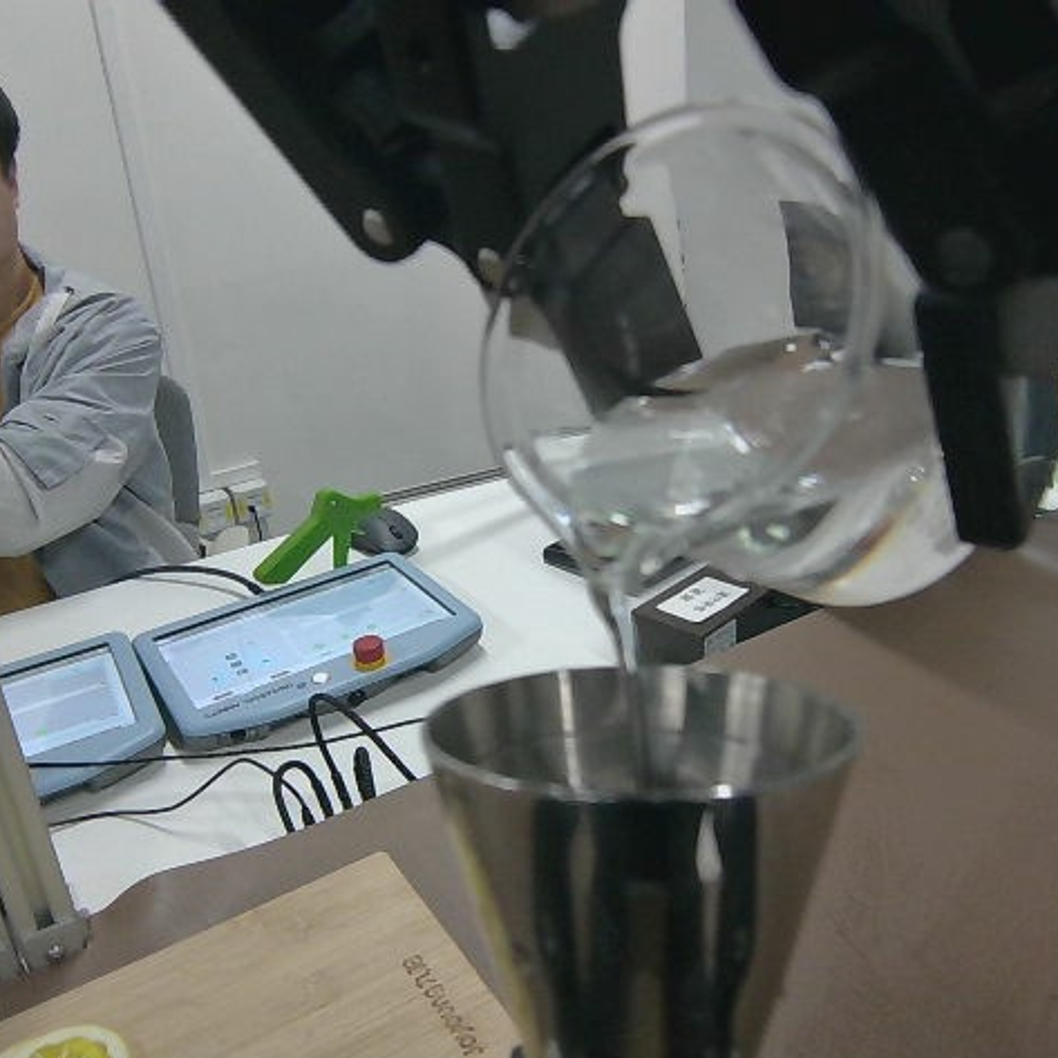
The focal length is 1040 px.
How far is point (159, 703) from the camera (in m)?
0.96
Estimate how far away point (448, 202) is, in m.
0.14
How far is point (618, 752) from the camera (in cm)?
13.4
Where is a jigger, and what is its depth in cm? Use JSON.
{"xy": [640, 839], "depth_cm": 9.5}
